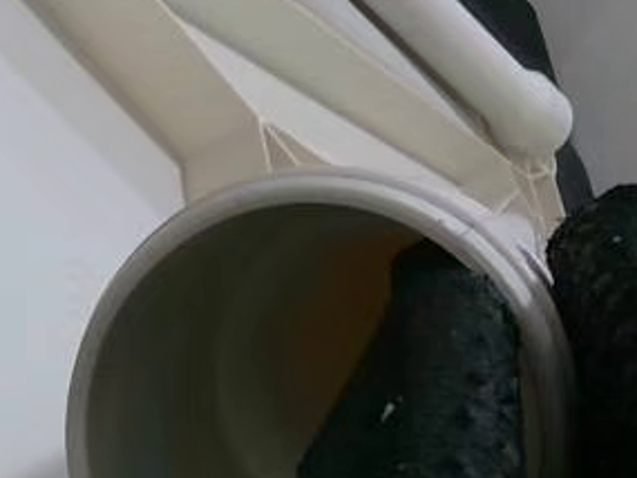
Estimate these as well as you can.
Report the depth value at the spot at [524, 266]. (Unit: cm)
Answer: 8.2
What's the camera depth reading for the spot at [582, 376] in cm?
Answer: 7.4
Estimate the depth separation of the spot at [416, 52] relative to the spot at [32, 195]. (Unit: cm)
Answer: 25.3
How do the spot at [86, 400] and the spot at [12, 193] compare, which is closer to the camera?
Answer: spot at [86, 400]
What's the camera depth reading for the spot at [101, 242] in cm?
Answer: 25.6
